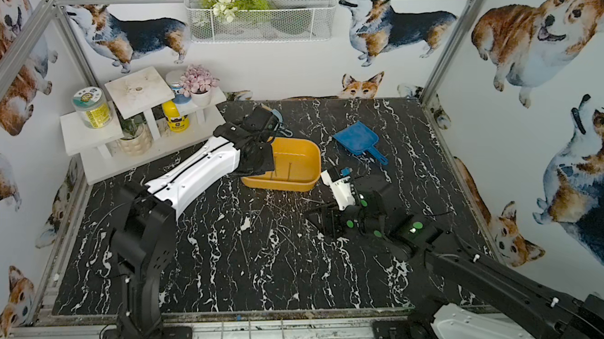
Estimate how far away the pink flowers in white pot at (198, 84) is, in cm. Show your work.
Real size ≈ 9.4 cm
Edges: (188, 97), (208, 70)
Size in pixels = sqrt((208 - 188)^2 + (97 - 70)^2) = 34 px
Focal length ≈ 340 px
Distance from the camera = focal length * real size / size in pixels = 340 * 9.4 / 34 = 94.0 cm
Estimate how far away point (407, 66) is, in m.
1.174
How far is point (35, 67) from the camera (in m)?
0.877
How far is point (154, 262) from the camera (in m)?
0.500
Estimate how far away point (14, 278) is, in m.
0.786
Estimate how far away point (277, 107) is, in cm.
123.0
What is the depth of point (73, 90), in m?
0.940
